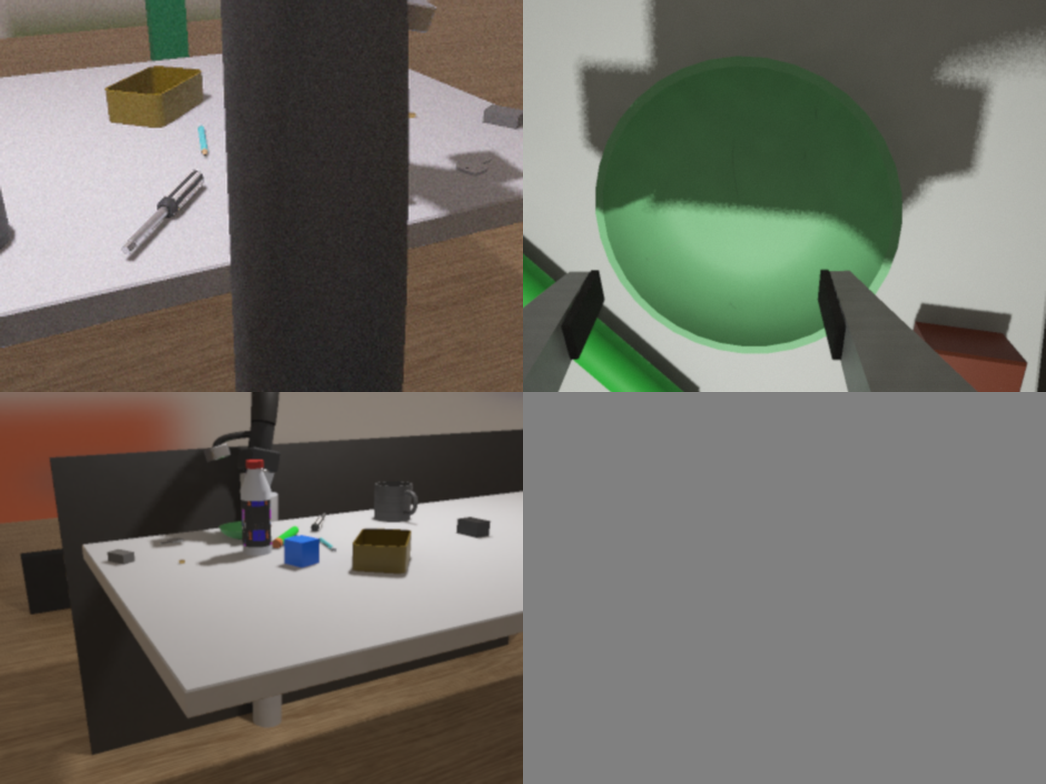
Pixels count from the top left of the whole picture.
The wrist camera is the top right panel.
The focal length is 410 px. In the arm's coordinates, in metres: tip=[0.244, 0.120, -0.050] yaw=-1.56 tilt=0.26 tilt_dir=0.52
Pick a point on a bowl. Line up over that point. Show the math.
Bowl: pixel (745, 202)
Going straight down, the gripper lands at: (733, 232)
Error right in the picture ≈ 0.005 m
Error up in the picture ≈ 0.013 m
Picture right, in the arm's axes = (cos(yaw), sin(yaw)) = (cos(-1.56), sin(-1.56)) = (0.011, -1.000)
Picture up, in the arm's axes = (-sin(yaw), cos(yaw)) = (1.000, 0.011)
Move = error right * picture right + error up * picture up = 0.005 * (0.011, -1.000) + 0.013 * (1.000, 0.011) = (0.013, -0.005) m
Goal = tip + move = (0.244, 0.120) + (0.013, -0.005) = (0.257, 0.115) m
Distance to move = sqrt(0.013^2 + (-0.005)^2) = 0.014 m
Lined up before the move (within 0.02 m)? 0.014 < 0.02, so yes
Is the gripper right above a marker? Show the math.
Marker: pixel (601, 345)
Going straight down, the gripper lands at: (733, 232)
Error right in the picture ≈ -0.055 m
Error up in the picture ≈ -0.046 m
Picture right, in the arm's axes = (cos(yaw), sin(yaw)) = (cos(-1.56), sin(-1.56)) = (0.011, -1.000)
Picture up, in the arm's axes = (-sin(yaw), cos(yaw)) = (1.000, 0.011)
Move = error right * picture right + error up * picture up = -0.055 * (0.011, -1.000) + (-0.046) * (1.000, 0.011) = (-0.047, 0.054) m
Goal = tip + move = (0.244, 0.120) + (-0.047, 0.054) = (0.197, 0.174) m
Distance to move = sqrt((-0.047)^2 + 0.054^2) = 0.072 m
Lined up (within 0.02 m)? 0.072 >= 0.02, so no
